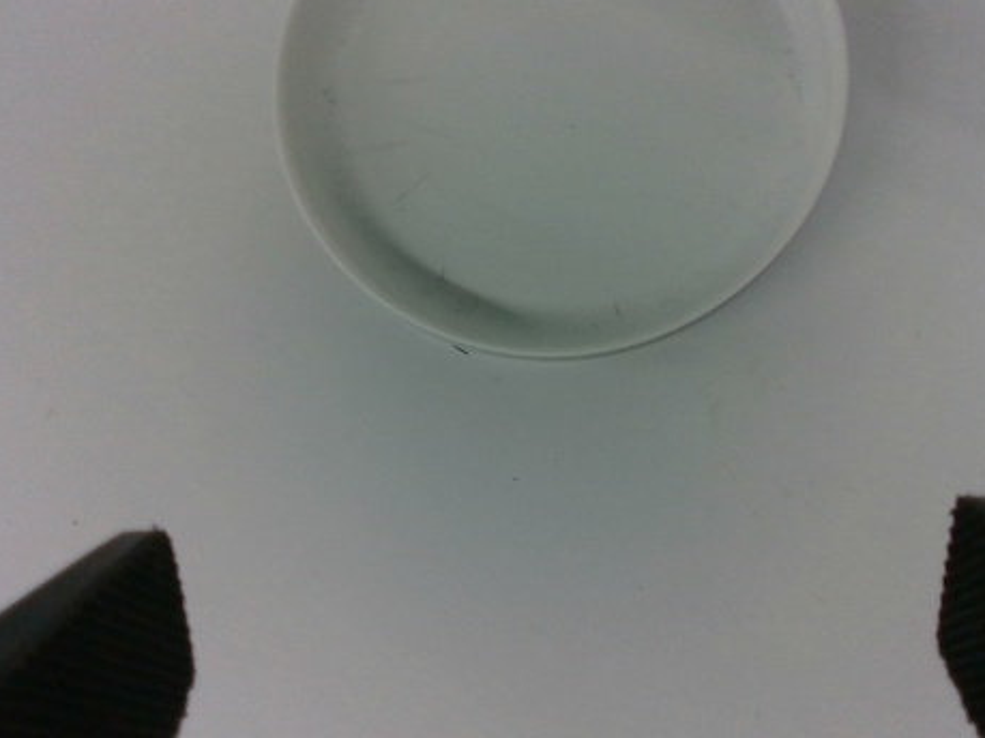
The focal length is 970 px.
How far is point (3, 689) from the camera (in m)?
0.084
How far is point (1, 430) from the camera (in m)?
0.322
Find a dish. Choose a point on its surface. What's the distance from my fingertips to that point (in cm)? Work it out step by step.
Where the fingertips would meet: at (575, 618), depth ≈ 11.9 cm
Dish: at (563, 146), depth ≈ 32.7 cm
Ahead = object depth − fingertip depth = 32.7 − 11.9 = 20.8 cm
Right of the fingertips ≈ 0.9 cm
Down from the fingertips ≈ -10.3 cm
Total distance = √(ahead² + right² + down²) = √(20.8² + 0.9² + (-10.3)²) = 23.2 cm
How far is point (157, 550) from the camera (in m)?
0.114
